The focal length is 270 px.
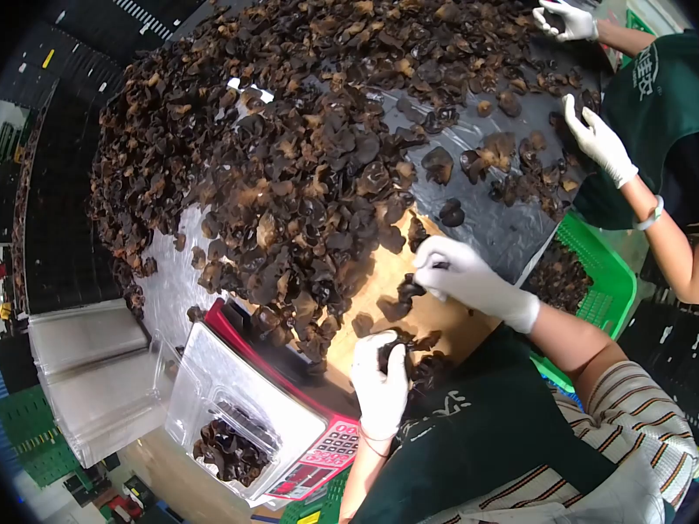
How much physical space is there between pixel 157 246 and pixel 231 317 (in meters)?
0.234

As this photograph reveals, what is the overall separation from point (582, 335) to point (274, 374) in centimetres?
38.4

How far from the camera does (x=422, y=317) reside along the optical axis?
0.355 meters

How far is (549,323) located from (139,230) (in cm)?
66.2

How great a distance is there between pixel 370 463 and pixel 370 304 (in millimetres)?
215

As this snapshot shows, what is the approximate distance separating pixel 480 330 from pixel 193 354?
398 mm

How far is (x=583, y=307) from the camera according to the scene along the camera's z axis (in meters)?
0.648

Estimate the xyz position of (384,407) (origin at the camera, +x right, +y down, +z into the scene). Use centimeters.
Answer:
(3.9, 16.7, 27.6)

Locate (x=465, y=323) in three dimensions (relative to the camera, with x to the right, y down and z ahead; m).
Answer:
(0.160, 0.085, 0.343)

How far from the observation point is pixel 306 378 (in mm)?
382

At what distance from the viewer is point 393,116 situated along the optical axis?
1.156ft

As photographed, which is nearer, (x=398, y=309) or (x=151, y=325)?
(x=398, y=309)

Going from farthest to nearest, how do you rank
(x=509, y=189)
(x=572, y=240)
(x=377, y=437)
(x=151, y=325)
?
(x=572, y=240), (x=151, y=325), (x=509, y=189), (x=377, y=437)

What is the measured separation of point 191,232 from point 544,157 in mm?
598

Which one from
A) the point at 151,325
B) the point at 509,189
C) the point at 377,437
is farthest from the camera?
the point at 151,325

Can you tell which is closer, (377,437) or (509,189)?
(377,437)

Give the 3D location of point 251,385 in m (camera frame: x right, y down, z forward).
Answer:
(-0.124, 0.151, 0.291)

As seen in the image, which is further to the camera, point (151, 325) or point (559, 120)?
point (151, 325)

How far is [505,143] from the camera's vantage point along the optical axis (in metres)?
0.300

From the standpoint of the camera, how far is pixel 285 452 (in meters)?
0.289

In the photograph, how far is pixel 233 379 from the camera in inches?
11.60

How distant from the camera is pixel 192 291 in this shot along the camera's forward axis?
42.1cm

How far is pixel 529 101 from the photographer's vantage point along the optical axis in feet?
1.006
